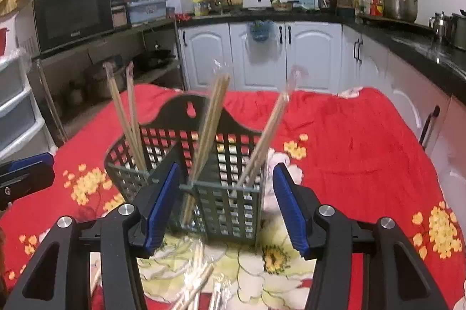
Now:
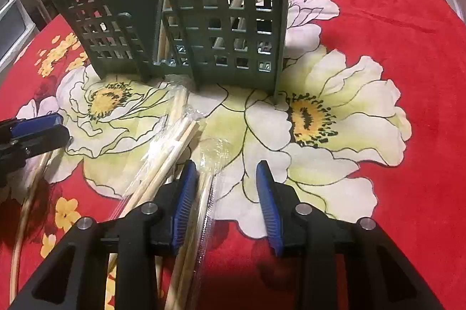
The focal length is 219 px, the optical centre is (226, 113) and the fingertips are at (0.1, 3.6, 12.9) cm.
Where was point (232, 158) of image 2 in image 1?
[231, 281]
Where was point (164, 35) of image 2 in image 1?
[188, 210]
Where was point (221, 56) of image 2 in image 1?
[224, 224]
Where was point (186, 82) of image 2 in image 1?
[202, 239]
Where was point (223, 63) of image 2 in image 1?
[225, 229]
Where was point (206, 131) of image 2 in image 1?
[216, 268]
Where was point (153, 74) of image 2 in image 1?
[178, 230]
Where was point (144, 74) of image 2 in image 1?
[173, 229]
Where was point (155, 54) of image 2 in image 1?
[182, 220]
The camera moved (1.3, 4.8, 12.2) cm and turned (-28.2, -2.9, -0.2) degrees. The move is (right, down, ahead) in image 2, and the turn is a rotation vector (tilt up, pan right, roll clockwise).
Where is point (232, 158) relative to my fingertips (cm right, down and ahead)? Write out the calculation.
Match in image 1: (231, 281)
Lens distortion: too large to triangulate
Depth: about 12.4 cm
Right of the camera = (x - centre x) * depth / focal length = (232 - 226) * 12.4 / 219 = 0.3 cm
Down from the camera = (y - centre y) * depth / focal length = (158 - 113) * 12.4 / 219 = 2.5 cm
Offset = (right, down, depth) - fingertips = (0.3, 2.5, 12.4) - (0.1, 3.6, 12.9) = (0.2, -1.1, -0.5) cm
Is that point where the fingertips would close? maybe
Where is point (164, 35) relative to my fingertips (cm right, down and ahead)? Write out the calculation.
Match in image 1: (188, 210)
Lens distortion: too large to triangulate
Depth: about 15.1 cm
Right of the camera: about -4.6 cm
Down from the camera: about -5.8 cm
Offset = (right, down, depth) - fingertips = (-4.6, -5.8, 15.1) - (0.1, 3.6, 12.9) = (-4.7, -9.4, 2.2) cm
Is that point where the fingertips would close? no
